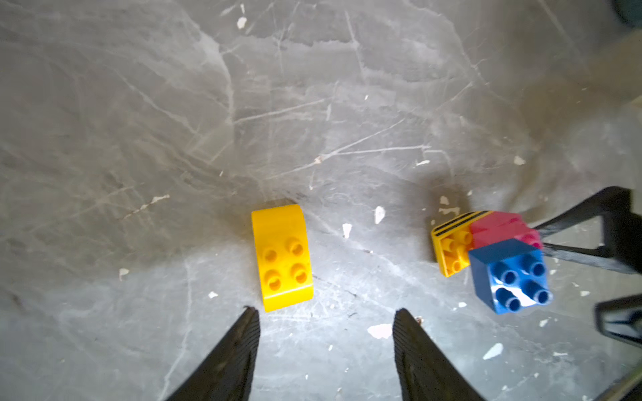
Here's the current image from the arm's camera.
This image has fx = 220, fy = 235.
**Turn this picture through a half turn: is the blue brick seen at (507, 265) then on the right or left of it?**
Left

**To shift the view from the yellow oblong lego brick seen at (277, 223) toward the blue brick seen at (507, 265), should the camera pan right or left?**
Right

